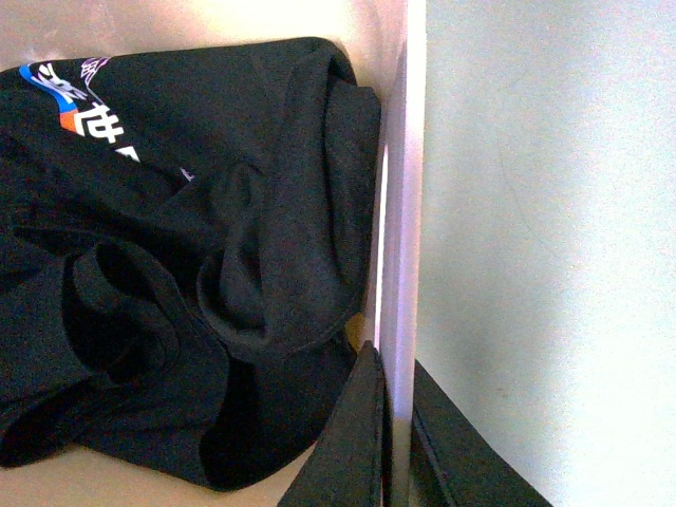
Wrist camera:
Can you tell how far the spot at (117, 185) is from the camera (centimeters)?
Approximately 26.5cm
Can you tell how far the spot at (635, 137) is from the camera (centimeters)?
Approximately 33.6cm
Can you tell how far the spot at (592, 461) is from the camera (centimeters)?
Approximately 31.9cm
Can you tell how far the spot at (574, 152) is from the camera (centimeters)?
Approximately 33.8cm
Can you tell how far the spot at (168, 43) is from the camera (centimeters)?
Approximately 21.7cm
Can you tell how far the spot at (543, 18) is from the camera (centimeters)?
Approximately 34.9cm
